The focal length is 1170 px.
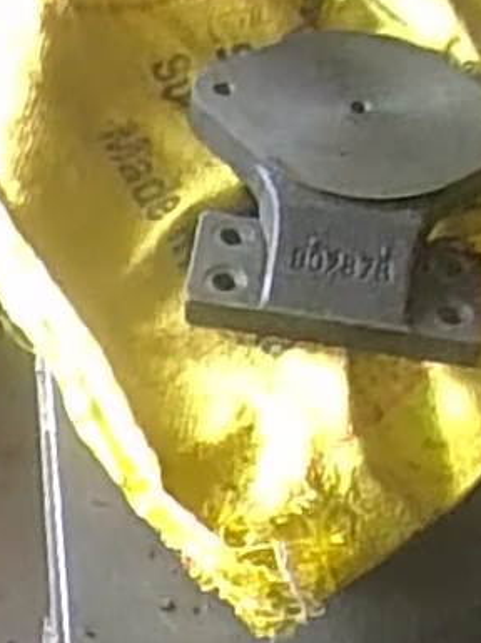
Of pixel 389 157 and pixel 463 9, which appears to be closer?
pixel 389 157

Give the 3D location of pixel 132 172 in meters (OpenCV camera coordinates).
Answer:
(-0.056, -0.077, 0.614)

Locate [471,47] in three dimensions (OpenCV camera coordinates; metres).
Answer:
(0.121, -0.144, 0.657)

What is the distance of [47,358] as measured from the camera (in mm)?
548

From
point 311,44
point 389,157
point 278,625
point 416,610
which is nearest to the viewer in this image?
point 278,625

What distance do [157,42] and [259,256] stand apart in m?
0.149

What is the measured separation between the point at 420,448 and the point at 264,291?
10.3cm

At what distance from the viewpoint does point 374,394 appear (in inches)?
22.37

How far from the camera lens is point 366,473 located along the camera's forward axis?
0.525 meters

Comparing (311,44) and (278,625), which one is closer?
(278,625)

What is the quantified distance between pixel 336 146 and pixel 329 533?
0.648 feet

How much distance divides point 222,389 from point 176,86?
191mm

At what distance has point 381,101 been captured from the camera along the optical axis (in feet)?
2.010

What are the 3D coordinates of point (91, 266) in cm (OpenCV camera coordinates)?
(-7.5, -2.7, 58.6)

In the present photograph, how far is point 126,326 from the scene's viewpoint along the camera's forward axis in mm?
572

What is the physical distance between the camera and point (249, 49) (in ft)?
2.135

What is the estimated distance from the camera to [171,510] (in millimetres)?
494

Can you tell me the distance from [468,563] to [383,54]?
0.906ft

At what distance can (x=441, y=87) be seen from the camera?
2.052 feet

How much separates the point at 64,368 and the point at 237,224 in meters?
0.117

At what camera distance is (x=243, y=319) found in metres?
0.565

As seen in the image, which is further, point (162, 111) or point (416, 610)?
point (162, 111)

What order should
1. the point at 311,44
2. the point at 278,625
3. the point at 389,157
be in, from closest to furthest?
the point at 278,625
the point at 389,157
the point at 311,44
